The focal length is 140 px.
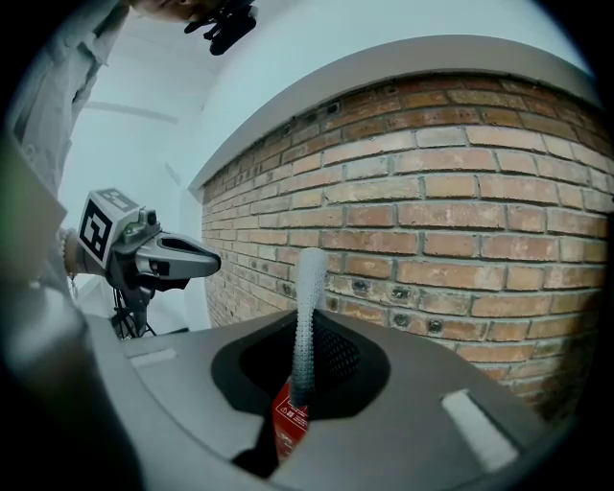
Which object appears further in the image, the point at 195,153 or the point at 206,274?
the point at 195,153

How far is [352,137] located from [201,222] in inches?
51.87

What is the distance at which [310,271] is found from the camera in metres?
0.110

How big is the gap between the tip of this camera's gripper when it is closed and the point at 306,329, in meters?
0.018

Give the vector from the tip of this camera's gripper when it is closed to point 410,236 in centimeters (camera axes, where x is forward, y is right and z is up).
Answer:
(15.9, 22.0, 6.1)

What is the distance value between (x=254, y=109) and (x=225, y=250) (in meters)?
0.708

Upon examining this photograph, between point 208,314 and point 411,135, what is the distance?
1.746m

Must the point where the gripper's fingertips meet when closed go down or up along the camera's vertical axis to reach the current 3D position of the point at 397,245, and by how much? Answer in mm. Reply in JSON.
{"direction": "up", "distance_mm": 41}

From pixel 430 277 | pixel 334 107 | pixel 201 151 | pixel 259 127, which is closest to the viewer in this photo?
pixel 430 277

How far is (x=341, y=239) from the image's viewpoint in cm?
36.2

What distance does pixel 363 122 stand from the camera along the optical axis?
1.010ft

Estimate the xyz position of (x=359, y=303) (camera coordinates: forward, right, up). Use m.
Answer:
(0.332, 0.128, -0.157)

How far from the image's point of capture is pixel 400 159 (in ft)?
0.877

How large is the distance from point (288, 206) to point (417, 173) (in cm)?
37.3

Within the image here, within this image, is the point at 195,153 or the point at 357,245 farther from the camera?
the point at 195,153

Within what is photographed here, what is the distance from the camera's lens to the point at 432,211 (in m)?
0.237

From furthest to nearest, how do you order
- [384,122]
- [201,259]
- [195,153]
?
[195,153], [384,122], [201,259]

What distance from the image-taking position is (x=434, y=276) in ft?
0.771

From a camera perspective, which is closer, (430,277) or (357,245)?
(430,277)

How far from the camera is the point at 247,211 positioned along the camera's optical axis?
2.036ft

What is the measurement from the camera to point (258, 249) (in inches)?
22.59

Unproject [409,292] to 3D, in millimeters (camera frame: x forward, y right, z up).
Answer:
(265, 218, -112)

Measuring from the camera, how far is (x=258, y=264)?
1.885 feet

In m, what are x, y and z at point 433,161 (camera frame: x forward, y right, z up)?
(0.226, 0.264, 0.166)

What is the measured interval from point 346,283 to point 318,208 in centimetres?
21.7

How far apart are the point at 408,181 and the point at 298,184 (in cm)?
30.5

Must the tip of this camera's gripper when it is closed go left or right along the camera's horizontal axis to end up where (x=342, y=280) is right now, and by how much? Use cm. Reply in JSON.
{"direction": "right", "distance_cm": 9.5}
